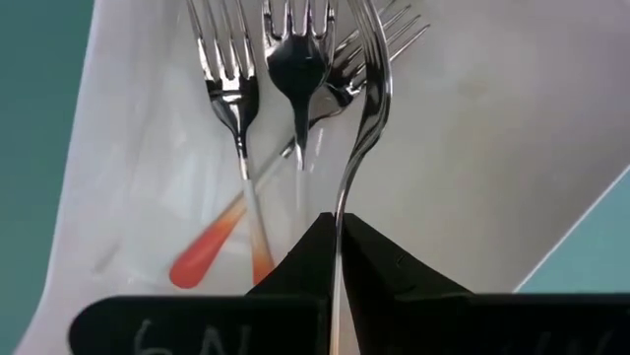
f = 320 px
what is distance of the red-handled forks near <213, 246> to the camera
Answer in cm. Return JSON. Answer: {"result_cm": 16.9}
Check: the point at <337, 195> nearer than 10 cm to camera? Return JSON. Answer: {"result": false}
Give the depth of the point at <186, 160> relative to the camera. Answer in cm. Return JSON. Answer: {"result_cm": 15.3}
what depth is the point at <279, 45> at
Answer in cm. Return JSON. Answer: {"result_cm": 12.4}
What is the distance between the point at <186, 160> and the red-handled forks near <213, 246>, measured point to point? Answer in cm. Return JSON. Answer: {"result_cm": 4.8}
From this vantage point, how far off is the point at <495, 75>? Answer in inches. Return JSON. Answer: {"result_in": 6.0}
